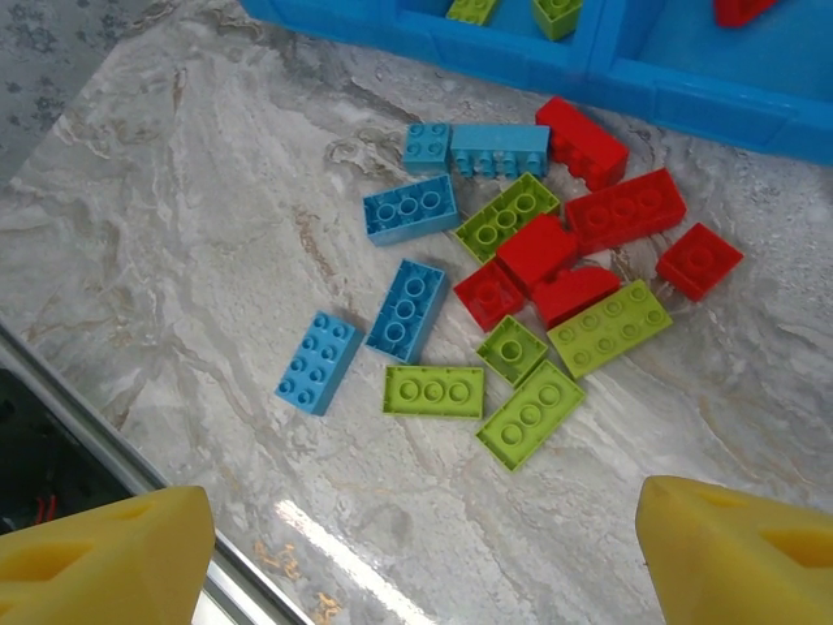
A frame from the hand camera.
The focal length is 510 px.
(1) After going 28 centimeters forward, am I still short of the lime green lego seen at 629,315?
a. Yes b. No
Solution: b
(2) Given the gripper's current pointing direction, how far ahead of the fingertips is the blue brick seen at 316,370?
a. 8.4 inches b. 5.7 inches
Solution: a
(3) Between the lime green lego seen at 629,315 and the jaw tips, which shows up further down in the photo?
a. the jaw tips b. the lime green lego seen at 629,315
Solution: a
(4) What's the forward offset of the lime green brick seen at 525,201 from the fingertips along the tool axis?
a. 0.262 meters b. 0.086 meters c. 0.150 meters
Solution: a
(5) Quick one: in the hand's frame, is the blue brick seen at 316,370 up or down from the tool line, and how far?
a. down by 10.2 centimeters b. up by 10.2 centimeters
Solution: a
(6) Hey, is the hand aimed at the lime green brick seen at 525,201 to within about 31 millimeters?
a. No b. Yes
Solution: a
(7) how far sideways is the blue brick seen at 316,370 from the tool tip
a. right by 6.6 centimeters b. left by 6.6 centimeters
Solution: b
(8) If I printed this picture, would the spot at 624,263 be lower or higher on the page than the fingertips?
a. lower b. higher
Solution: b
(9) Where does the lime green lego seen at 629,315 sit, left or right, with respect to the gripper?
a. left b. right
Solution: b
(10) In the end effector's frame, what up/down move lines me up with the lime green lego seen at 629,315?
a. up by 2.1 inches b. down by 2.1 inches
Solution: b
